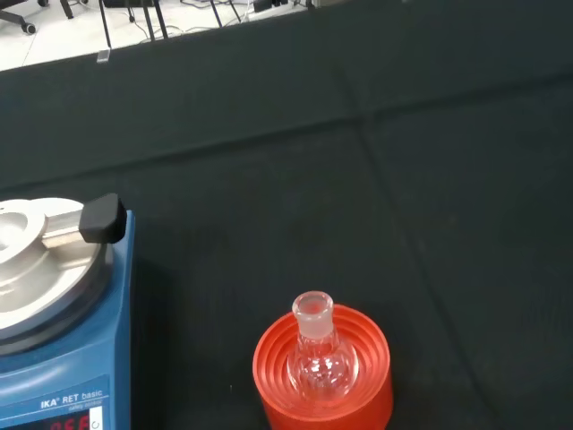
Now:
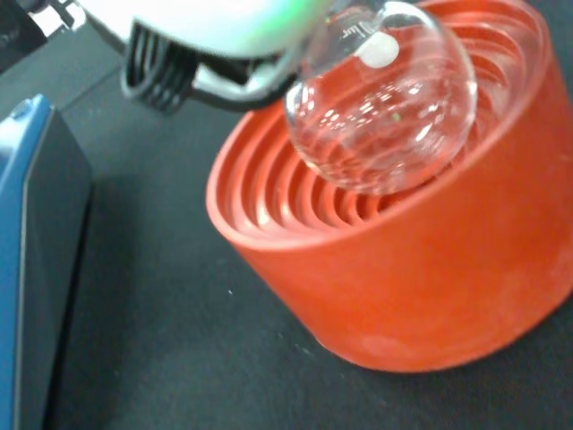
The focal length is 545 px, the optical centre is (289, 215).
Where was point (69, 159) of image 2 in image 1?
[135, 249]
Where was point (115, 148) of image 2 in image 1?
[155, 237]
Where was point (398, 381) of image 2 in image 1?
out of view
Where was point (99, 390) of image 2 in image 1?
[154, 413]
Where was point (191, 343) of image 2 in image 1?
[207, 406]
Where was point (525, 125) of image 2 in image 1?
[370, 401]
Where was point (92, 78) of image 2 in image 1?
[130, 147]
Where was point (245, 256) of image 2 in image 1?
[265, 403]
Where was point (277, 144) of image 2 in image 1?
[281, 342]
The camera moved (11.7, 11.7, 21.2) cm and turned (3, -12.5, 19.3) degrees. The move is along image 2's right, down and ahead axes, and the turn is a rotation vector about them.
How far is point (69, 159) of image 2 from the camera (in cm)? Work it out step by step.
In image 1: (135, 249)
Lens distortion: small
Corrected for the turn = (135, 249) rotated by (-3, 12.5, -19.3) degrees = (279, 304)
Disparity in x = 279 - 69 = 210 px
Pixels from centre = 279 - 289 = -10 px
Depth = (focal length * move right - pixels from centre * move ahead) / disparity = (545 * 11.7 - (-10) * 21.2) / 210 = (6376.5 - (-212)) / 210 = 6588.5 / 210 = 31.4 cm
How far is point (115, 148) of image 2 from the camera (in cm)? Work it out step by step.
In image 1: (155, 237)
Lens distortion: small
Corrected for the turn = (155, 237) rotated by (-3, 12.5, -19.3) degrees = (293, 287)
Disparity in x = 293 - 115 = 178 px
Pixels from centre = 293 - 289 = 4 px
Depth = (focal length * move right - pixels from centre * move ahead) / disparity = (545 * 11.7 - 4 * 21.2) / 178 = (6376.5 - 84.8) / 178 = 6291.7 / 178 = 35.3 cm
